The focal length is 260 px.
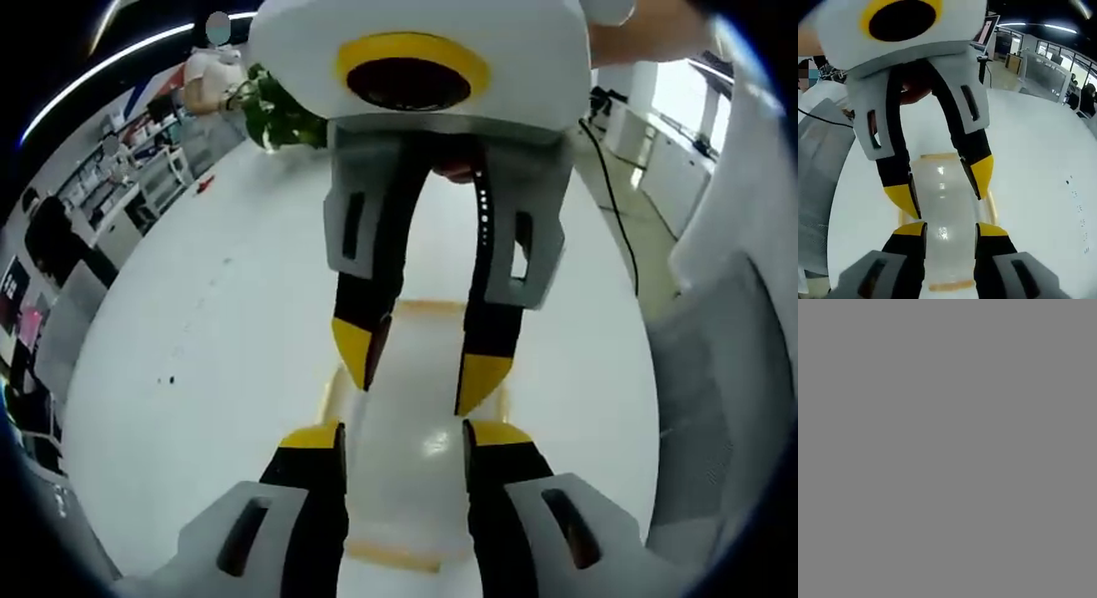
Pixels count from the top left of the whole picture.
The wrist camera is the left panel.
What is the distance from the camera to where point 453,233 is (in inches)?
13.44

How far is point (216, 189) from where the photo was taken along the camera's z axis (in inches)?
22.54

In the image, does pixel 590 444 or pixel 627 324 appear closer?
pixel 590 444

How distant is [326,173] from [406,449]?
1.697 ft

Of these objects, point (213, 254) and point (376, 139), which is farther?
point (213, 254)

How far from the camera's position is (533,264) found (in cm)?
8.6

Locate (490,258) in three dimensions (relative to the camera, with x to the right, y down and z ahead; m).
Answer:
(0.030, -0.015, 0.090)

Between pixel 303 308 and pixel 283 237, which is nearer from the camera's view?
pixel 303 308

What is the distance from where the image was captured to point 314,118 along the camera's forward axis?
42.4 centimetres

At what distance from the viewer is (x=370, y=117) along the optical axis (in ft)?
0.220

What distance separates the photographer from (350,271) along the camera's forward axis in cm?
10.8

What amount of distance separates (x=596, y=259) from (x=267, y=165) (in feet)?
2.537

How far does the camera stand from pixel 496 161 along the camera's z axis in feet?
0.244

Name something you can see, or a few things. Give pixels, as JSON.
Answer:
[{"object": "clear container", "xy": [404, 444]}]

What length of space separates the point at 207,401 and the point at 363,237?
11.34 inches

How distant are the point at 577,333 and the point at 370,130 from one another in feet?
0.894

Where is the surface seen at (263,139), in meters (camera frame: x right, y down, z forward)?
(-0.292, -0.332, 0.412)

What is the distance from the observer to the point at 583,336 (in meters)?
0.236
